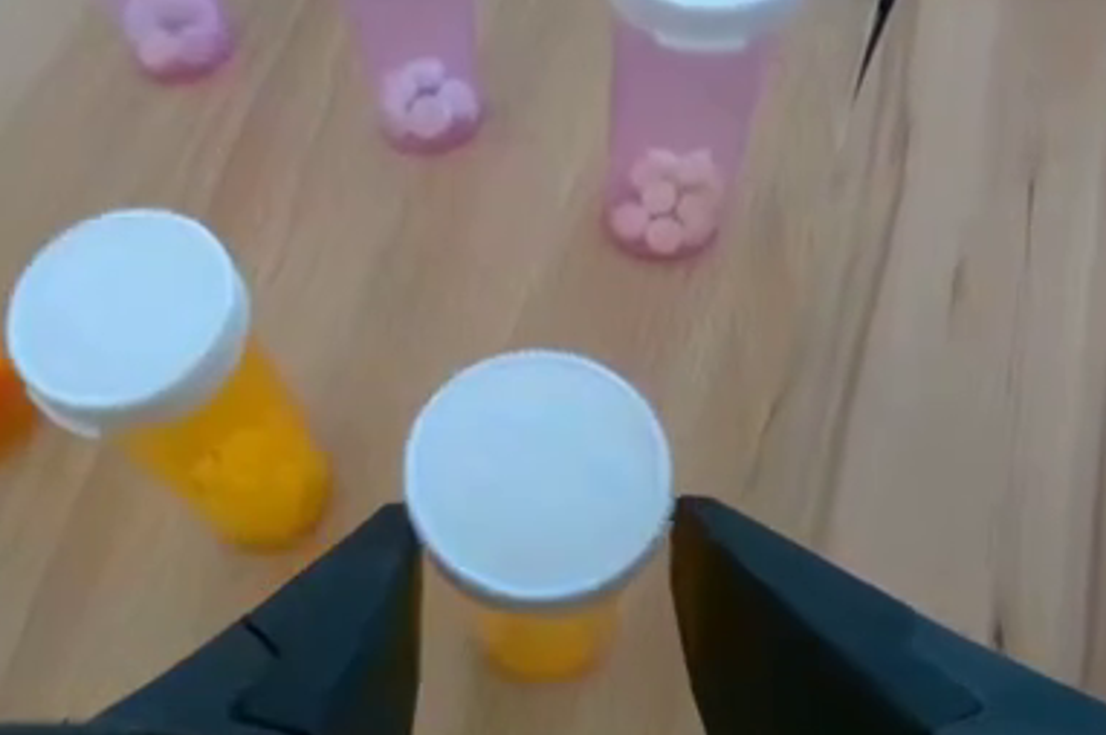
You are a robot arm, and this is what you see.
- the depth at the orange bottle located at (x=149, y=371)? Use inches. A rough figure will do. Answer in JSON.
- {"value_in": 4}
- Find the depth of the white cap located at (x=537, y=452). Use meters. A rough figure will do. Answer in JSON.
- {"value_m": 0.09}
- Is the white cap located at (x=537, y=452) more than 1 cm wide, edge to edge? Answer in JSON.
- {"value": true}
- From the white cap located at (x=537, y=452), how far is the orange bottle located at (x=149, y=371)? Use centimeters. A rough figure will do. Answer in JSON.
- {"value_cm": 4}
